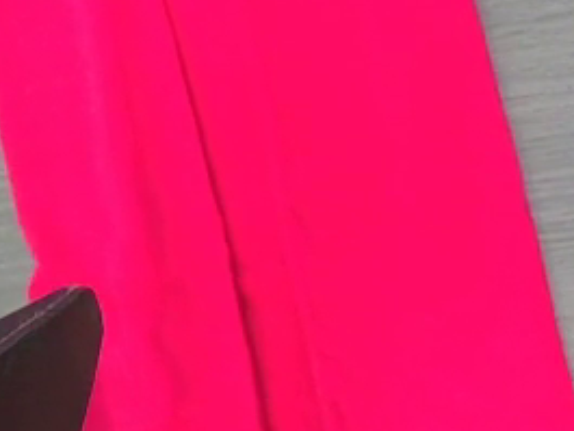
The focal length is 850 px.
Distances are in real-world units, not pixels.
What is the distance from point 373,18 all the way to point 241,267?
5.01 inches

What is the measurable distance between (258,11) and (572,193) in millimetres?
162

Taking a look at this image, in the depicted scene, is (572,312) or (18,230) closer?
(572,312)

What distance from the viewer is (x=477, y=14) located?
0.36 m

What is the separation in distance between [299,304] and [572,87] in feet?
0.50

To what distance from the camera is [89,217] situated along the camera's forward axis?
414mm

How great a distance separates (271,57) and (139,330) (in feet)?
0.46

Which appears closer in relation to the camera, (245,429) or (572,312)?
(572,312)

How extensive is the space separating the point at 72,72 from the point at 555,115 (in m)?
0.23

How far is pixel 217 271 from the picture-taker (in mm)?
394

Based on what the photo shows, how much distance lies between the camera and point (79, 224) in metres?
0.42

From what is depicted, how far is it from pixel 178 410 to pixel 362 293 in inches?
4.10

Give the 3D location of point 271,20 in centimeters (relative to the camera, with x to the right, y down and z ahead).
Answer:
(-0.6, -8.9, 38.8)

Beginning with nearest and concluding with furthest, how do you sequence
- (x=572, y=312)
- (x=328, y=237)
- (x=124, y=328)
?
(x=572, y=312)
(x=328, y=237)
(x=124, y=328)

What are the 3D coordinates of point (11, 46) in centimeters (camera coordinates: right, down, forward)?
(-13.6, -8.4, 42.9)

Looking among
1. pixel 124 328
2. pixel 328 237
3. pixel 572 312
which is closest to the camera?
pixel 572 312

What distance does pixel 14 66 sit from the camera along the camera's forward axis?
16.89 inches

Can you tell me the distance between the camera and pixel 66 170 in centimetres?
41.8

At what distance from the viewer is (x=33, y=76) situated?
425mm

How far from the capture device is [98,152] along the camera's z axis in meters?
0.41

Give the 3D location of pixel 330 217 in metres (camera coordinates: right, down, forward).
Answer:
(0.020, 0.001, 0.379)

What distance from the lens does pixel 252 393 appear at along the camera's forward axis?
0.39m

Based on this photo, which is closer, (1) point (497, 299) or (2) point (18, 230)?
(1) point (497, 299)
